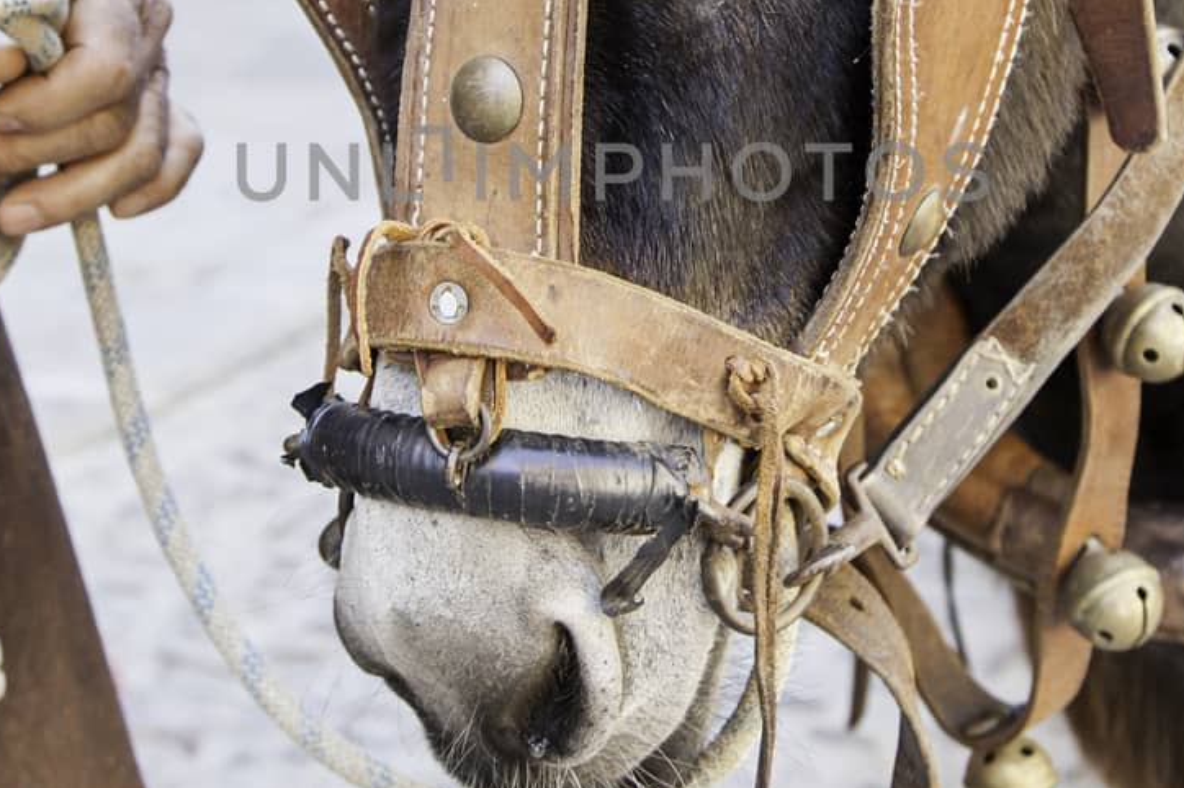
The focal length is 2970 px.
(1) How far is the black taped bit @ x=502, y=474 from where the picture was taken? A rough figure will do.
Solution: 44 inches
(2) narrower than 2 inches, the black taped bit @ x=502, y=474? Reply YES or NO.
Solution: YES
